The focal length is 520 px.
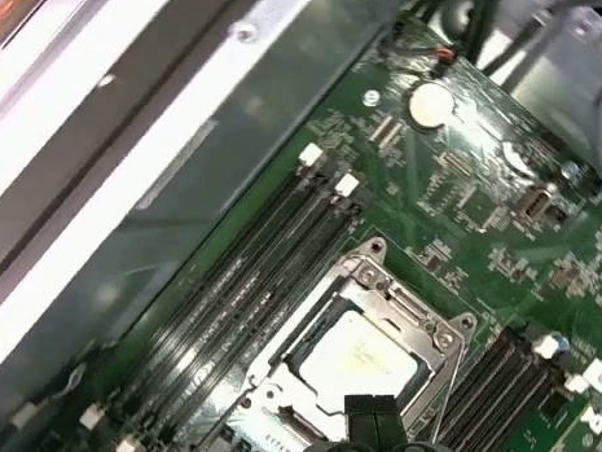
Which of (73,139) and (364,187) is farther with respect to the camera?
(364,187)

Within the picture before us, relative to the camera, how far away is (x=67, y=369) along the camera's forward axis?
0.703 feet

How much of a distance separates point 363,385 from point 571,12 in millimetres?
210

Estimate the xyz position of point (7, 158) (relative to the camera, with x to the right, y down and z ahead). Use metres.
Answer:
(-0.148, -0.034, 0.269)

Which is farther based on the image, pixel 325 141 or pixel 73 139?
pixel 325 141

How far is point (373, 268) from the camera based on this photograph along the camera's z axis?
23.4 centimetres

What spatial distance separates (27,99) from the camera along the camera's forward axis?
268 millimetres

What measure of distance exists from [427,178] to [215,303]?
4.49 inches

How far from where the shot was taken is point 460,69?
236mm

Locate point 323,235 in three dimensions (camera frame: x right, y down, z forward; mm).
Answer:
(11, 4, 238)

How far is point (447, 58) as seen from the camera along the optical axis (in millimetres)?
222

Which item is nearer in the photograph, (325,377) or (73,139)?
(73,139)

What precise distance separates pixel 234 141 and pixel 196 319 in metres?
0.10

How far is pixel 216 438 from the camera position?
237 millimetres

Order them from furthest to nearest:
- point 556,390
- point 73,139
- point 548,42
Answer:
point 548,42 → point 556,390 → point 73,139

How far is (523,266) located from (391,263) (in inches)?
2.49

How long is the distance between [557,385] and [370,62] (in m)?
0.17

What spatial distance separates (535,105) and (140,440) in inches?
9.67

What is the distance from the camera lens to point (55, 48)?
26.7 centimetres

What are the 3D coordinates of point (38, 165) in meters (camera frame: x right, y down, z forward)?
(-0.045, -0.010, 0.091)

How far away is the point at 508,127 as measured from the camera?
0.24m

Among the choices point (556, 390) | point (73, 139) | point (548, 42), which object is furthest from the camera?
point (548, 42)

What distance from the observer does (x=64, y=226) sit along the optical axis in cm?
9.1
